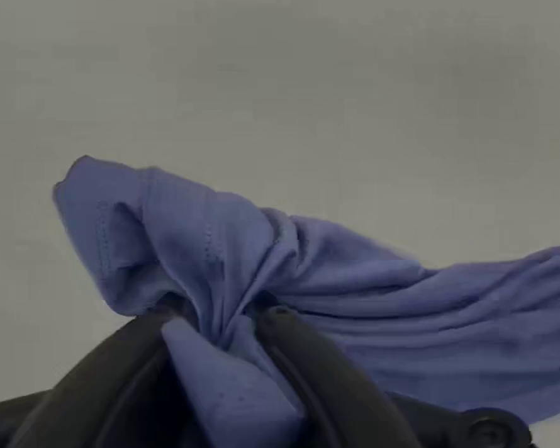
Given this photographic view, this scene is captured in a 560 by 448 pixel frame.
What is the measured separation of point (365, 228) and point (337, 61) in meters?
0.158

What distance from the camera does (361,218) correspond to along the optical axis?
260 millimetres

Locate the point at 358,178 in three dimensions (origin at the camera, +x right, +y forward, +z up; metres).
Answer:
(0.060, 0.270, 0.033)

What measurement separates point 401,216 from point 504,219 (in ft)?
0.324

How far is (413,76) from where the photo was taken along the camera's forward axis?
307 millimetres

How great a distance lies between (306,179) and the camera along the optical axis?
0.876ft

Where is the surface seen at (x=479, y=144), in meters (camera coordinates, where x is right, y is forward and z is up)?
(0.183, 0.290, 0.061)

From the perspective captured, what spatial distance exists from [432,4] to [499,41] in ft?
0.303

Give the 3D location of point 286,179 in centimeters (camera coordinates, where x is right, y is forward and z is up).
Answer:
(0.5, 26.6, 3.3)

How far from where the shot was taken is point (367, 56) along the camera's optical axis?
0.310m

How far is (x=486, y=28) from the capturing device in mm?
344

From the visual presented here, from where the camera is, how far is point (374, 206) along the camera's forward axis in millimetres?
264

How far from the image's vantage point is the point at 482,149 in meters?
0.289

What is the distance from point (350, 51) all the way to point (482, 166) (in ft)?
0.529

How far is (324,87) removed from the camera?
0.294 meters

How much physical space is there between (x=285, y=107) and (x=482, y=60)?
0.769 feet

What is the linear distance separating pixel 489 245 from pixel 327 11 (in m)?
0.274

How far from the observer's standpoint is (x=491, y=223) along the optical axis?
0.268 m
